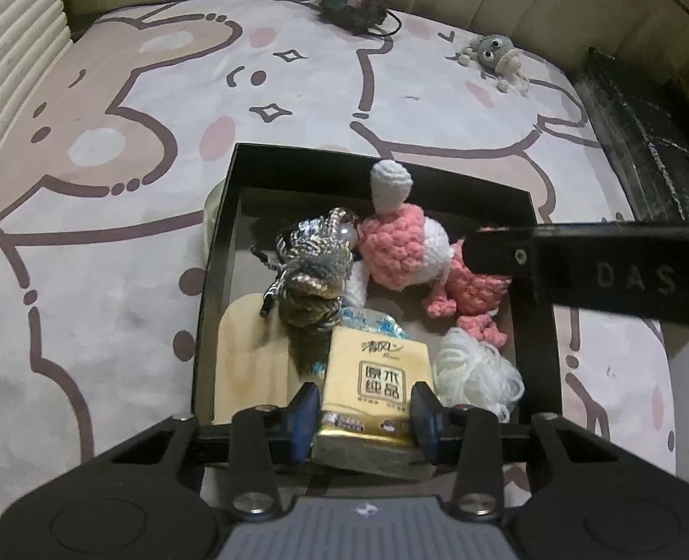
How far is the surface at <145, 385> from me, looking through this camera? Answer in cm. 21.1 centimeters
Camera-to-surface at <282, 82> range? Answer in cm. 33.2 centimeters
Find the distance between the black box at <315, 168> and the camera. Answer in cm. 23.2 centimeters
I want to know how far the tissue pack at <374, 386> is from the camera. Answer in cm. 13.9 centimeters
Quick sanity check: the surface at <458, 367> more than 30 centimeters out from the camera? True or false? False
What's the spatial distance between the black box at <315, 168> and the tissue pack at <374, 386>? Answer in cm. 14.7 centimeters
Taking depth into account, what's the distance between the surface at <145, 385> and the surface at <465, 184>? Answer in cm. 24.6 centimeters
